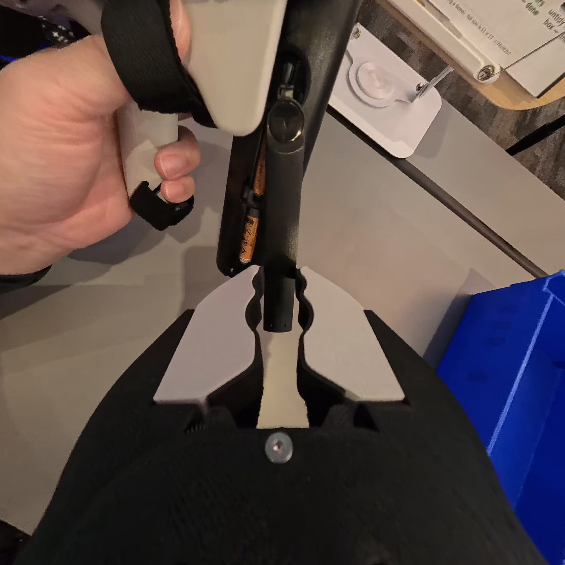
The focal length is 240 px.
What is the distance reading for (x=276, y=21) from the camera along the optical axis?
0.270 ft

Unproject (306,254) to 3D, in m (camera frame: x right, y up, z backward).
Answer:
(0.031, 0.037, -0.309)

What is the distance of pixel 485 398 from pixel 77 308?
0.424 meters

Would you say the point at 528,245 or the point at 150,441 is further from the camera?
the point at 528,245

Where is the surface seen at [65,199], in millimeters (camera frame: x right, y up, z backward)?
(-99, 38, -108)

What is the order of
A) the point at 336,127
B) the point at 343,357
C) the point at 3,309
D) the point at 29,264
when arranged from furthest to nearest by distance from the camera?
the point at 336,127 → the point at 3,309 → the point at 29,264 → the point at 343,357

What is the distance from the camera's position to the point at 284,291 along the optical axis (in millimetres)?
145

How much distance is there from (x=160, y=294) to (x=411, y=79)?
510 millimetres

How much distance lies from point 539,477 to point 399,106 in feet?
1.837

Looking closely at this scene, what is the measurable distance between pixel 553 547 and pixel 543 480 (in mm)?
66

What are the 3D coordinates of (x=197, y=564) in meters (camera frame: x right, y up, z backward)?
(-0.013, -0.044, -0.037)

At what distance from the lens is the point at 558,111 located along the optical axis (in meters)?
1.663

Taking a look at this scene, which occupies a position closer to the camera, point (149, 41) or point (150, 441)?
point (150, 441)

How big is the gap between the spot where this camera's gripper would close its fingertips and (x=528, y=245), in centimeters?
48.5

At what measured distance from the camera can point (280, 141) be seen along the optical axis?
0.115 m

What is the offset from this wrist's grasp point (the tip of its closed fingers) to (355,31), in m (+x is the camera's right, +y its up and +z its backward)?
(0.109, 0.367, -0.207)

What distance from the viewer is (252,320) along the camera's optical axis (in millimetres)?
101

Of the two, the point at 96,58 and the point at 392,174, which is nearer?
the point at 96,58

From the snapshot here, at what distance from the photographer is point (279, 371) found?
0.914 ft

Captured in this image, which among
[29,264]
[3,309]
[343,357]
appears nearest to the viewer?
[343,357]

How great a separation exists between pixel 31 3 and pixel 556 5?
14.25 inches

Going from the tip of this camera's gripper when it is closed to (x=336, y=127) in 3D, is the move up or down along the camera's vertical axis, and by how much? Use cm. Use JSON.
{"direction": "up", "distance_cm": 22.3}

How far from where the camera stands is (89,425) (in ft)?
0.192

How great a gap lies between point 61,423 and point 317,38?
1.156ft

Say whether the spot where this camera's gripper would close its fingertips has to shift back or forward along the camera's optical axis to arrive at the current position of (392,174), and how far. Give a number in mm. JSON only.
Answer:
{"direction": "forward", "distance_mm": 214}

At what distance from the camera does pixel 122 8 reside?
7.5 centimetres

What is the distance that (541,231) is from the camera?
407 millimetres
